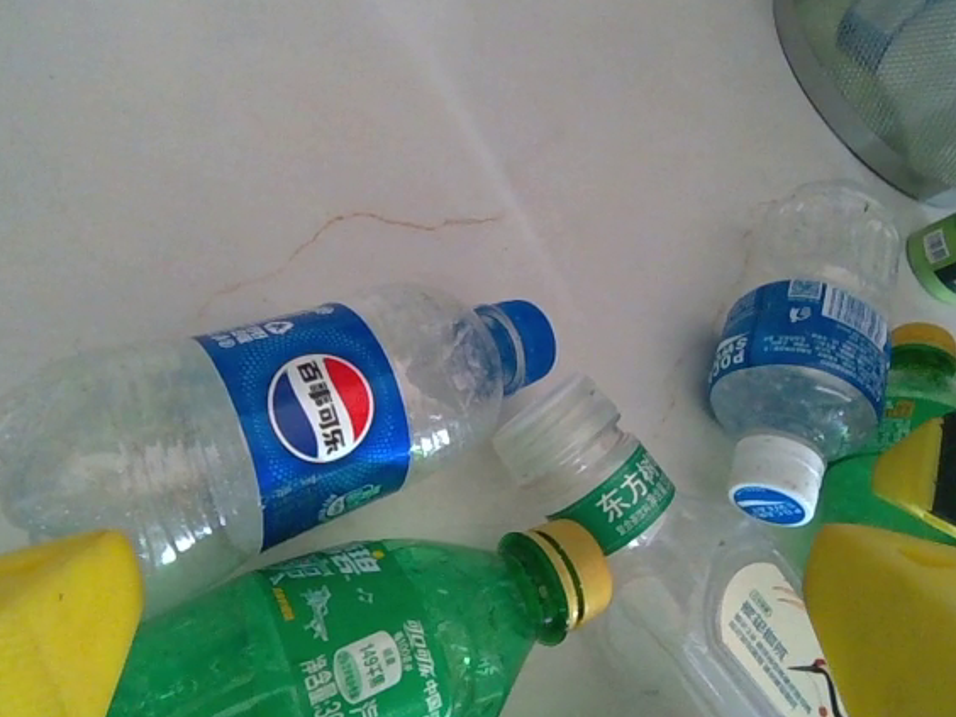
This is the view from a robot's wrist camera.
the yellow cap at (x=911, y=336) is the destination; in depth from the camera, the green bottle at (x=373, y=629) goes farther
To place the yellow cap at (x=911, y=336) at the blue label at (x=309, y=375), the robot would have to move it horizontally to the left in the image.
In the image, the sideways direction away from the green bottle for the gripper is right.
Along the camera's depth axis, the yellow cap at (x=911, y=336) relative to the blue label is farther.
